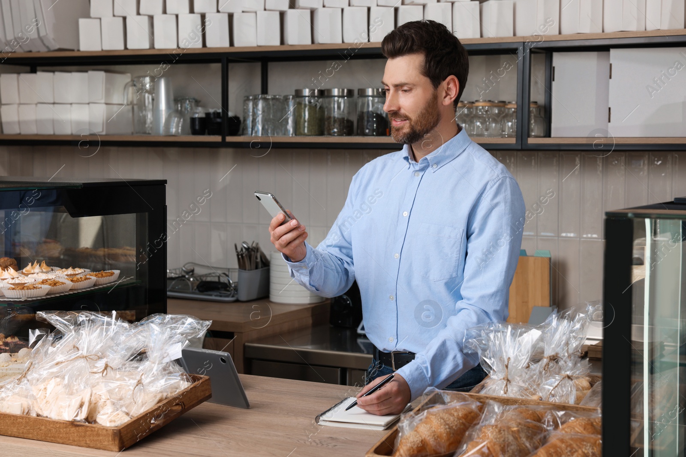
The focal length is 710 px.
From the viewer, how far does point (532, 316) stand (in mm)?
2629

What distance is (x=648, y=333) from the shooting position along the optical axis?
86 cm

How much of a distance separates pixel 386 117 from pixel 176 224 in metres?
1.28

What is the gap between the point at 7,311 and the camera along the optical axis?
4.95ft

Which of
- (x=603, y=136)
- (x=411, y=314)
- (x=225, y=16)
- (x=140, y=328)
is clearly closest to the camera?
(x=140, y=328)

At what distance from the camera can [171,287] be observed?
3.23 metres

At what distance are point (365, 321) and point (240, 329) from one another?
96cm

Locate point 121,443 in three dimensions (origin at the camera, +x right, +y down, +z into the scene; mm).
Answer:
(-374, 365, 1193)

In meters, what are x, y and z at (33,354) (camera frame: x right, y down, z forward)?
(-0.60, 0.25, 1.38)

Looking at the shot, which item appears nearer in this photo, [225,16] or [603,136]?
[603,136]

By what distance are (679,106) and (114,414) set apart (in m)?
2.04

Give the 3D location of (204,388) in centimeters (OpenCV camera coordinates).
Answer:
(-27, 31, 137)

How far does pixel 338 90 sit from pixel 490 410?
1.98 metres

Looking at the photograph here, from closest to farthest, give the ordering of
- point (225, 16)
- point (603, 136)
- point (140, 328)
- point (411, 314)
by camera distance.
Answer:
point (140, 328)
point (411, 314)
point (603, 136)
point (225, 16)

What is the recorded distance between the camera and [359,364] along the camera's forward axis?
2.53 meters

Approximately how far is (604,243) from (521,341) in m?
0.47

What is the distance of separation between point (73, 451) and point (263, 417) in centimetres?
36

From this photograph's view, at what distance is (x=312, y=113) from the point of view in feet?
9.56

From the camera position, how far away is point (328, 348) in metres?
2.62

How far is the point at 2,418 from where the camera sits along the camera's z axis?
4.13 feet

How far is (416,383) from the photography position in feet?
4.61

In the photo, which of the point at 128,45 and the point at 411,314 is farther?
the point at 128,45

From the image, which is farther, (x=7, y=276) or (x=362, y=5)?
(x=362, y=5)
